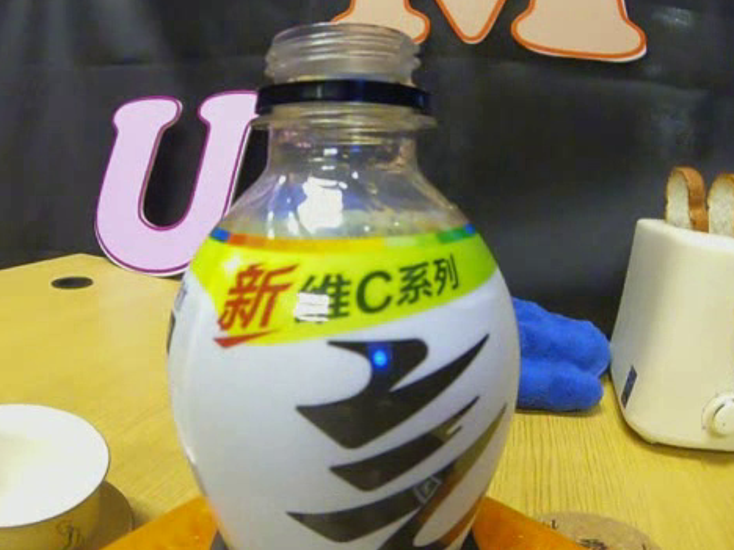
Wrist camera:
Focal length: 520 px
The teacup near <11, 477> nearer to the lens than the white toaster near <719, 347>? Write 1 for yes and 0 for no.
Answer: 1
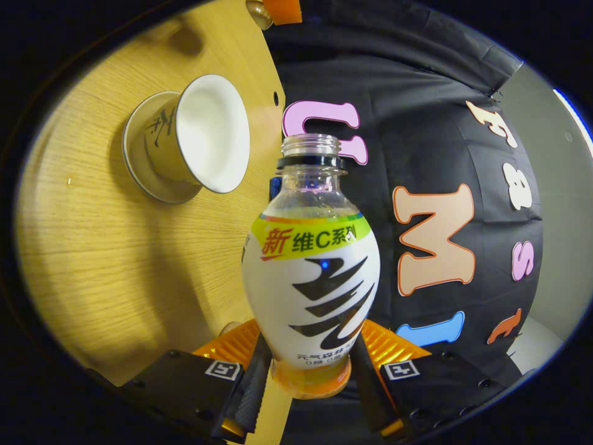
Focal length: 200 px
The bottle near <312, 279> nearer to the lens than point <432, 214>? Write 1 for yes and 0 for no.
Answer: 1
